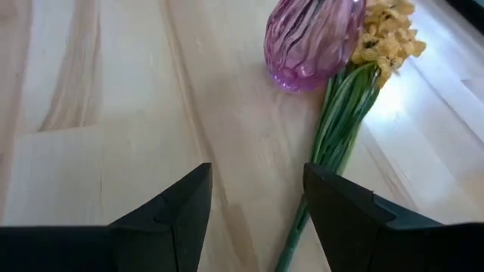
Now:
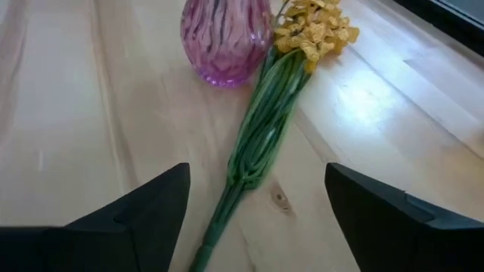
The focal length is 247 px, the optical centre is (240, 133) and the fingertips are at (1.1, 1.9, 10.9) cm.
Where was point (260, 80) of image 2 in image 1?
[332, 91]
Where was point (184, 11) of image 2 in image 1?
[274, 13]
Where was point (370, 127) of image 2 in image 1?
[425, 145]
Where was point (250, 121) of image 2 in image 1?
[326, 133]
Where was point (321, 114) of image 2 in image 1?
[382, 130]
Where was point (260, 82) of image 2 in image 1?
[333, 94]
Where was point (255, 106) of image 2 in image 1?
[330, 118]
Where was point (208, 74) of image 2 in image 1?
[281, 78]
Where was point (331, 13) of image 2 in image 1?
[401, 24]
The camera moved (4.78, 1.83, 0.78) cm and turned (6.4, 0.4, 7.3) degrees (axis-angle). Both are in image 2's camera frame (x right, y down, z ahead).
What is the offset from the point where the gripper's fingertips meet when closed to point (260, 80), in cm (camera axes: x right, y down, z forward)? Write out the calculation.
In image 1: (332, 91)
Lens distortion: small
Without the rotation = (332, 91) rotated by (-6.4, -0.4, -7.3) degrees = (324, 108)
Disparity in x = 324 − 260 = 64 px
Pixels from centre = 324 − 240 = 84 px
Depth = (focal length × move right − pixels from centre × move ahead) / disparity = (247 × 4.78 − 84 × 0.78) / 64 = (1180.66 − 65.52) / 64 = 1115.14 / 64 = 17.4 cm
Right of the camera = (x − centre x) × depth / focal length = (260 − 240) × 17.4 / 247 = 1.4 cm
Down from the camera = (y − centre y) × depth / focal length = (80 − 133) × 17.4 / 247 = -3.7 cm
Offset = (right, down, depth) − fingertips = (1.4, -3.7, 17.4) − (1.1, 1.9, 10.9) = (0.3, -5.6, 6.5) cm
Would the fingertips close on that exact spot? no
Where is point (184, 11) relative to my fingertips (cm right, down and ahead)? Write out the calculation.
In image 1: (274, 13)
Lens distortion: small
Without the rotation = (274, 13) rotated by (-6.4, -0.4, -7.3) degrees = (258, 42)
Disparity in x = 258 − 184 = 74 px
Pixels from centre = 258 − 240 = 18 px
Depth = (focal length × move right − pixels from centre × move ahead) / disparity = (247 × 4.78 − 18 × 0.78) / 74 = (1180.66 − 14.04) / 74 = 1166.62 / 74 = 15.8 cm
Right of the camera = (x − centre x) × depth / focal length = (184 − 240) × 15.8 / 247 = -3.6 cm
Down from the camera = (y − centre y) × depth / focal length = (11 − 133) × 15.8 / 247 = -7.8 cm
Offset = (right, down, depth) − fingertips = (-3.6, -7.8, 15.8) − (1.1, 1.9, 10.9) = (-4.7, -9.7, 4.9) cm
Would the fingertips close on that exact spot? no
